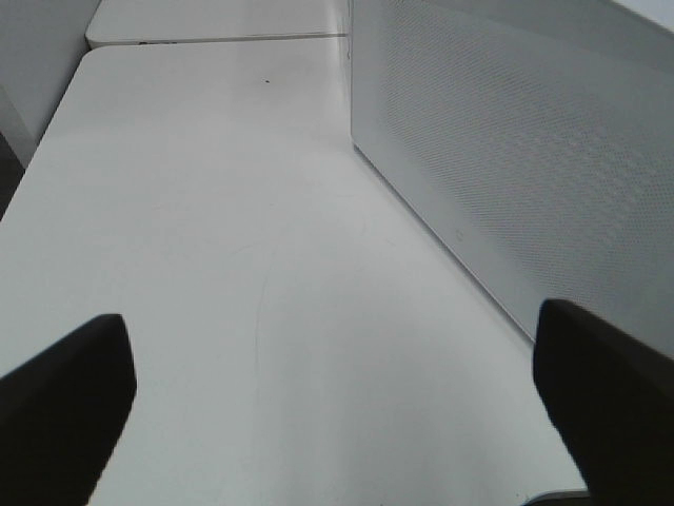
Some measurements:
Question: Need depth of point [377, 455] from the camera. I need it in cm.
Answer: ~34.9 centimetres.

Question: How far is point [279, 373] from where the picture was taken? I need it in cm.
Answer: ~38.9 centimetres.

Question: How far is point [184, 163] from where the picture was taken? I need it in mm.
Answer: ~545 millimetres.

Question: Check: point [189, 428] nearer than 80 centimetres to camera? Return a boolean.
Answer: True

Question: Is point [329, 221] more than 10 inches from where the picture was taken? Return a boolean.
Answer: True

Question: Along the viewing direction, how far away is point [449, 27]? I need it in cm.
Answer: ~34.2 centimetres.

